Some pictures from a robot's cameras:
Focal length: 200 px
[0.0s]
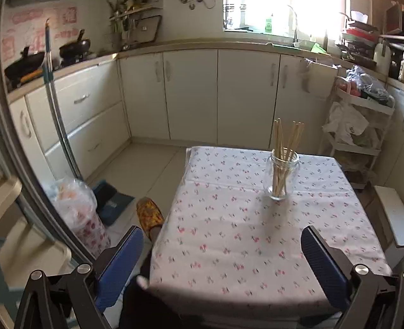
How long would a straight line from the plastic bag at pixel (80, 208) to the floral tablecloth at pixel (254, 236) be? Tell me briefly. ~66.3 centimetres
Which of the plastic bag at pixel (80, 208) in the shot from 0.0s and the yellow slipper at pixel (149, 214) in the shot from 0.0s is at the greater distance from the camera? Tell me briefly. Farther: the yellow slipper
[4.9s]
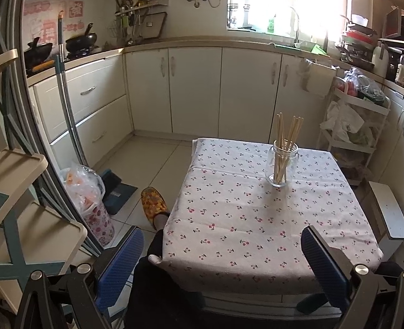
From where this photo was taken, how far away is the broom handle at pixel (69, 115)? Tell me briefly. 69.0 centimetres or so.
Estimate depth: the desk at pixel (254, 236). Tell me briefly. Estimated at 39.0 centimetres.
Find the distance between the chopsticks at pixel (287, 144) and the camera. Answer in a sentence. It's about 48.8 centimetres away.
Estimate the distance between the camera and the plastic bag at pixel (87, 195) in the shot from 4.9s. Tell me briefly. 70.4 centimetres or so.
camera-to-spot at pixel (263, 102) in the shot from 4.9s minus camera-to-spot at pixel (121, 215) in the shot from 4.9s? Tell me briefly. Just about 21.7 centimetres.
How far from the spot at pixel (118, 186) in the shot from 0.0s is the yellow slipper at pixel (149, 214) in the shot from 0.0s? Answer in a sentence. I'd say 50.8 centimetres.
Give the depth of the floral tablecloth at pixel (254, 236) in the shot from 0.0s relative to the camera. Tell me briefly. Close to 38.7 centimetres.
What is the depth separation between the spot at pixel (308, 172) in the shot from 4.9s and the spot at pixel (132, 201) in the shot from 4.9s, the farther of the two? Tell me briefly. Close to 49.5 centimetres.
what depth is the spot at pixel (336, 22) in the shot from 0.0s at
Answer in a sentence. It's 106.7 centimetres away.
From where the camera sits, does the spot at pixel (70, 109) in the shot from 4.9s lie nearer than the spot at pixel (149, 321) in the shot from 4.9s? No
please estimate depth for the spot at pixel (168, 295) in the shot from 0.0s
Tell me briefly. 29.2 centimetres, roughly.
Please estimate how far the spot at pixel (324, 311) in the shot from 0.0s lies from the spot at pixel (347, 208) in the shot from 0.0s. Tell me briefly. Roughly 28.9 centimetres.
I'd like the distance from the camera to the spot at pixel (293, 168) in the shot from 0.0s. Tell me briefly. 42.0 centimetres or so.
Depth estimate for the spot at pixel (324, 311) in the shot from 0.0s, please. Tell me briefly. Around 24.1 centimetres.
